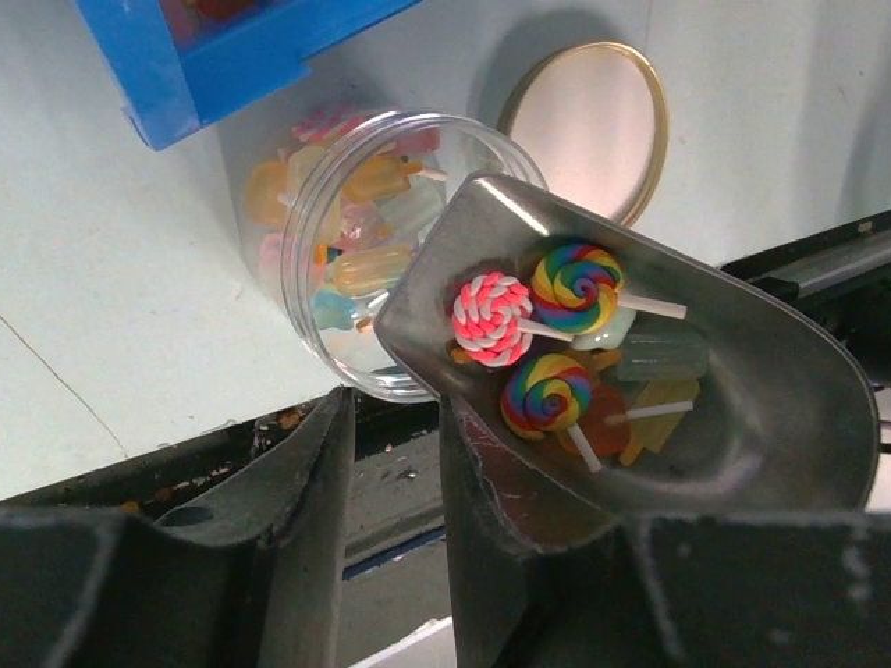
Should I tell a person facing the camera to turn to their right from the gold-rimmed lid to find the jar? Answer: Yes
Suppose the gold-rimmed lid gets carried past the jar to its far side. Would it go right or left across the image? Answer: Left
